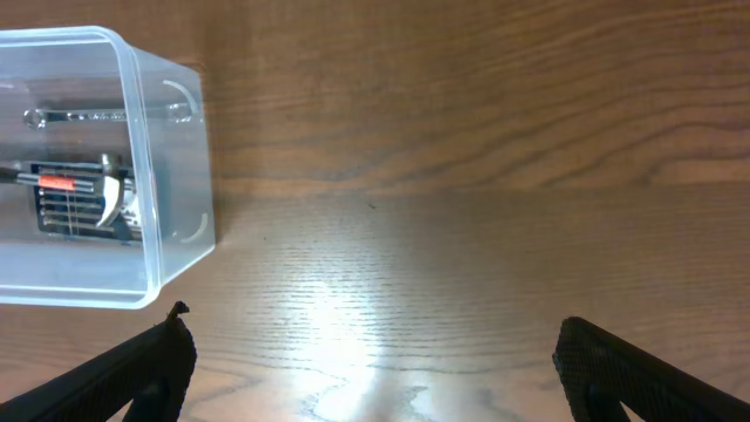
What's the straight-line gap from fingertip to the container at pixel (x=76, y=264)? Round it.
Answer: About 38 cm straight-line.
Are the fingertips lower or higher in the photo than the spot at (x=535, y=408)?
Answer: In the photo, the fingertips appear higher than the spot at (x=535, y=408).
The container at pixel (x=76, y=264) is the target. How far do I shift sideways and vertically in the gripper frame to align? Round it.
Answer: Move the gripper 28 cm left and 12 cm down.
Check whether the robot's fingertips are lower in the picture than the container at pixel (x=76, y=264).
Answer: Yes.
